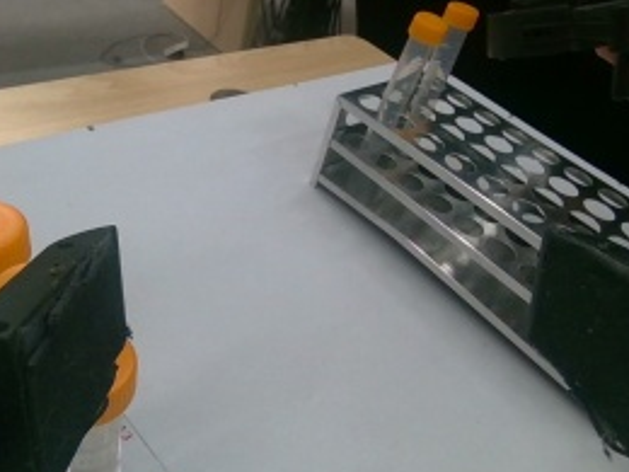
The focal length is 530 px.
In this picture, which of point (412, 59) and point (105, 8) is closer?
point (412, 59)

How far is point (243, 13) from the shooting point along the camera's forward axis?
71.62 inches

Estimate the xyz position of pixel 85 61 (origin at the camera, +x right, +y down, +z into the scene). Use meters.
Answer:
(-0.791, -0.603, 1.772)

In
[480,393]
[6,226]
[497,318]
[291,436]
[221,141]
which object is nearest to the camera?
[6,226]

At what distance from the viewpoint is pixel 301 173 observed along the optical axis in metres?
0.395

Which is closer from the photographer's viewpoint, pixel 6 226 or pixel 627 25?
pixel 6 226

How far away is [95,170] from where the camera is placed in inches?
13.25

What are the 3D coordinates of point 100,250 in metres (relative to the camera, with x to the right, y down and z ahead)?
(-0.034, 0.002, 0.081)

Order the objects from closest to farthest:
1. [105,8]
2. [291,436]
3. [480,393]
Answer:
[291,436] → [480,393] → [105,8]

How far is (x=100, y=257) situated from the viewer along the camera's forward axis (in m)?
0.080

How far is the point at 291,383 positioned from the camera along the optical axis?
0.861 feet

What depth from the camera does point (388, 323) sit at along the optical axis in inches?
12.19

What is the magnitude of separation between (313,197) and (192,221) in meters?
0.092

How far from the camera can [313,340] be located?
0.285 m

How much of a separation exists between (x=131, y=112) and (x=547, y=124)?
98.3 centimetres

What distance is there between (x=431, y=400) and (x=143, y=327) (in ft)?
0.505

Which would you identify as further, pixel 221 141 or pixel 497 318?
pixel 221 141

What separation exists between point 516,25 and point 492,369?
0.188 metres

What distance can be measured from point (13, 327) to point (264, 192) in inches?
12.15

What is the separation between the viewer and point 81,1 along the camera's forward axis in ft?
6.892

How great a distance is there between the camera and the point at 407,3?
4.455 ft

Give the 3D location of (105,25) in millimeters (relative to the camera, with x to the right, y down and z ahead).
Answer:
(-815, -820, 2002)

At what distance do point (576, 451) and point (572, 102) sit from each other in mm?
982
